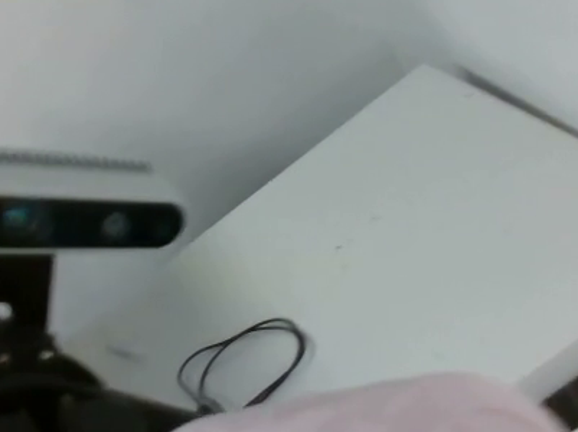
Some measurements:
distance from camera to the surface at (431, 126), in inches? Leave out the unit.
42.3
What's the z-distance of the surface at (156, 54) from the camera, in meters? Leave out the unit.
1.016
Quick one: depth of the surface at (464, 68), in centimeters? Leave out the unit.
102.6
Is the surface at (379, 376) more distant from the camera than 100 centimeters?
no
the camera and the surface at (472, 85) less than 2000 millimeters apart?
yes
